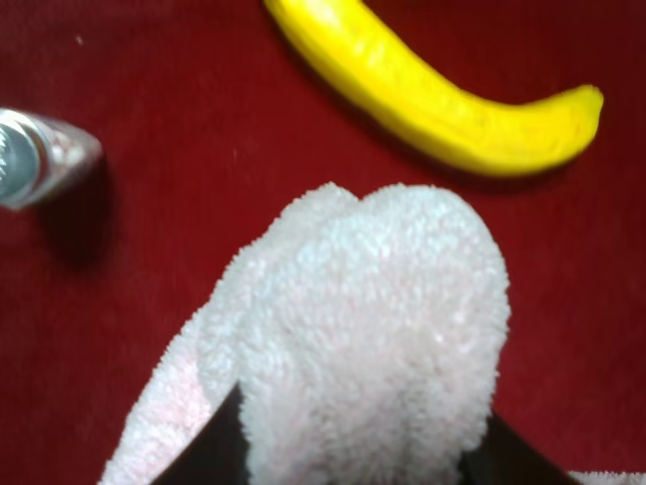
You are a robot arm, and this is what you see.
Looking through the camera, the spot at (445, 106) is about 28.3cm away.
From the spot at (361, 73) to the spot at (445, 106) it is 4.2cm.
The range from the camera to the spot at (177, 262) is 30.8cm.
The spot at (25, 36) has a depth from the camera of 28.0cm.
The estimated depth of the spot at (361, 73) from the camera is 27.5cm.
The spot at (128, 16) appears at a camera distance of 28.6cm.
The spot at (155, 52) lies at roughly 29.1cm from the camera.
